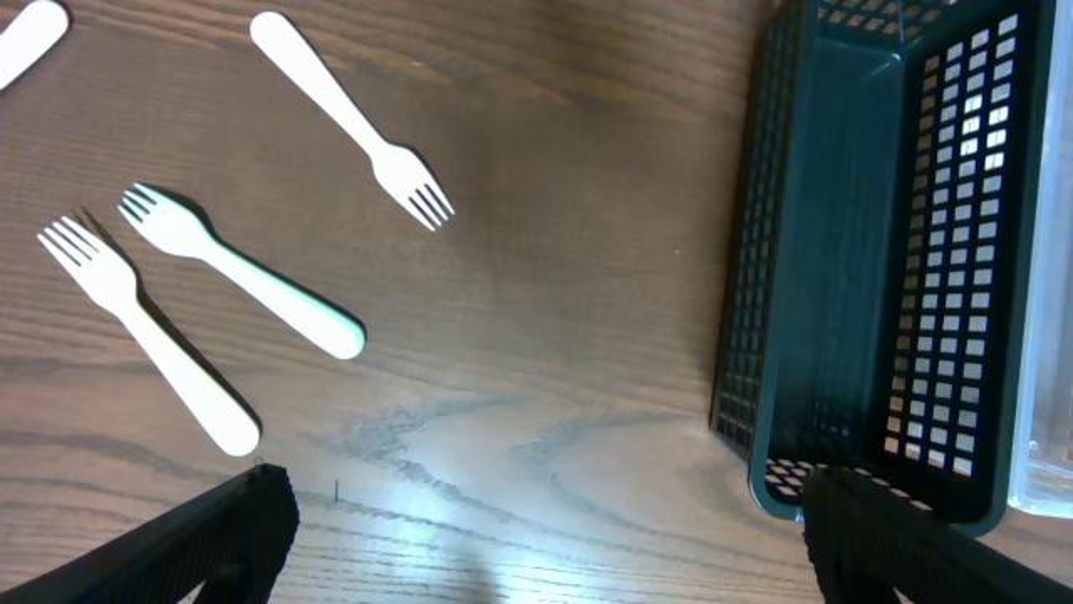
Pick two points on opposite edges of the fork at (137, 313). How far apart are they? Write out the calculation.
Real size ≈ 16.7 cm
Endpoints: (57, 221), (253, 446)
Apparent size = √((253 − 57)² + (446 − 221)²) = 298 px
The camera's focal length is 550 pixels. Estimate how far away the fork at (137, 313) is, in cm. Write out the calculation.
Distance = focal length × real size / apparent size = 550 × 16.7 / 298 = 30.8 cm
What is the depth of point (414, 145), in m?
0.323
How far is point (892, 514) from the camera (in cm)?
7.2
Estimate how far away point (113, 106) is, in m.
0.308
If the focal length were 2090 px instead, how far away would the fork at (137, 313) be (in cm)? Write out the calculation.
Distance = focal length × real size / apparent size = 2090 × 16.7 / 298 = 117.1 cm
